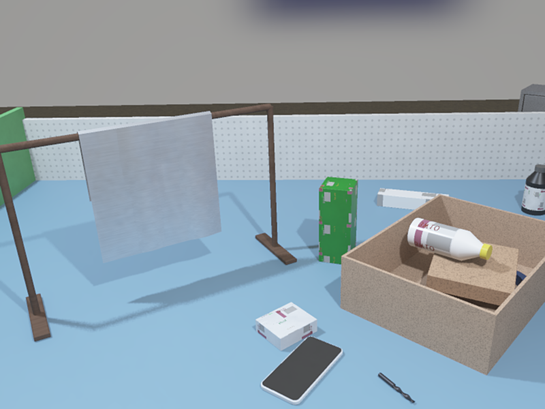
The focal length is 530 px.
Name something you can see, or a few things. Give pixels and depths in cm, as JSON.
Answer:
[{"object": "bottle", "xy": [535, 192], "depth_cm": 141.4}, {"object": "phone", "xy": [302, 370], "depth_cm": 89.8}, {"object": "box", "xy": [337, 218], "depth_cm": 118.9}]

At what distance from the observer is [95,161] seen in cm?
101.5

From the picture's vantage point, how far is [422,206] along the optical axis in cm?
122.8

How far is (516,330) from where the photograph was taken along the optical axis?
957 mm

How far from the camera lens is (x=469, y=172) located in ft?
5.537

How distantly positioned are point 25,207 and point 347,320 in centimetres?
108.7

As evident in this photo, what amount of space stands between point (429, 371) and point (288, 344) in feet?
0.812

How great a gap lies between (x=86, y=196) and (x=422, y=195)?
1.023 metres

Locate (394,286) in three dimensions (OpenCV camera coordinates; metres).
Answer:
(0.220, 0.148, 0.960)

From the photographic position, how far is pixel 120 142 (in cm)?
102.6

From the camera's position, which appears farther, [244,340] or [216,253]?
[216,253]

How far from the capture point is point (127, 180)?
41.62 inches

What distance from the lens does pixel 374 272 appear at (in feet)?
3.220

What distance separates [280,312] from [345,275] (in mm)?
145

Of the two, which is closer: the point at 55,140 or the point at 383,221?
the point at 55,140

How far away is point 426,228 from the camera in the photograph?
1.109 m

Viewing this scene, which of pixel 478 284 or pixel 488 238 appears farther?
pixel 488 238

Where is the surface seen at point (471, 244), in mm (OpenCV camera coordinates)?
(396, 79, 1054)
